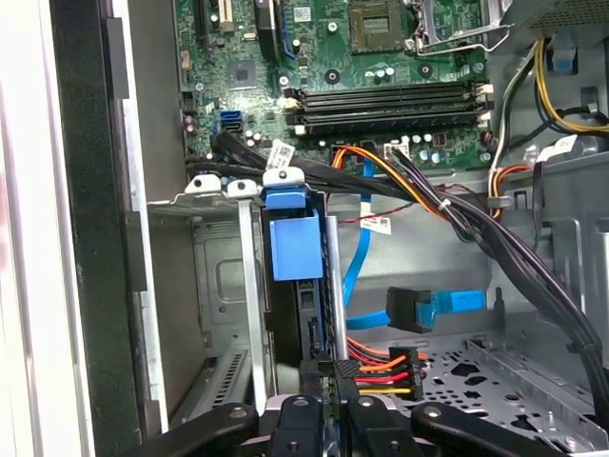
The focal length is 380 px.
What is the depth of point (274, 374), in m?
0.167
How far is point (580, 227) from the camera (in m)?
0.217
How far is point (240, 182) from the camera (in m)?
0.159
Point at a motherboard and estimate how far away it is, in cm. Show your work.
Position in the image: (316, 75)
Opposite edges: (180, 84), (487, 84)
Span in pixels = 487 - 180 = 307 px
Real span ≈ 23.9 cm
Depth = focal length × real span / span in pixels = 380 × 23.9 / 307 = 29.6 cm
